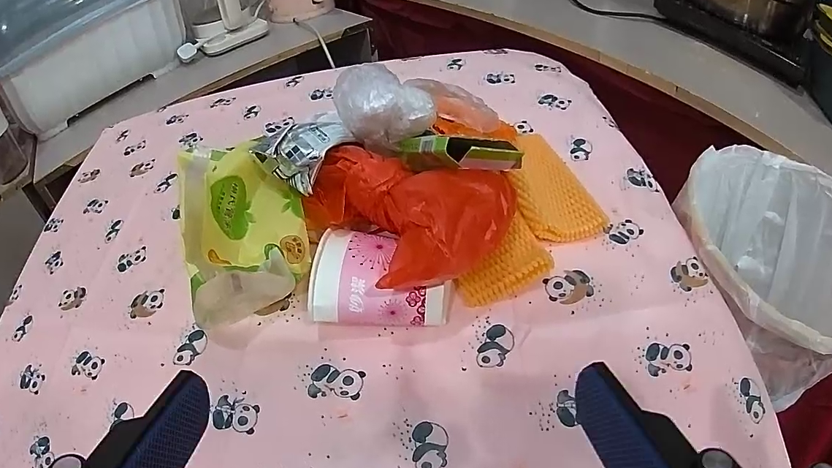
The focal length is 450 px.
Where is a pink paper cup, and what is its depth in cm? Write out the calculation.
Pixel: (348, 259)
Opposite edges: (377, 325), (385, 235)
Size in the image = √((385 − 377)² + (325 − 235)²) = 90 px
Actual size ≈ 6.0 cm
Distance = focal length × actual size ÷ size in the image = 450 × 6.0 ÷ 90 = 30.0 cm
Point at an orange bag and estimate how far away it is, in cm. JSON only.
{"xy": [450, 216], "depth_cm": 24.6}
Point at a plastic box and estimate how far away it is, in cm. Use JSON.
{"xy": [93, 22], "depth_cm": 58.8}
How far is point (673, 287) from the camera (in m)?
0.282
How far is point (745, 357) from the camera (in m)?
0.234
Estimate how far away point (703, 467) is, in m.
0.061
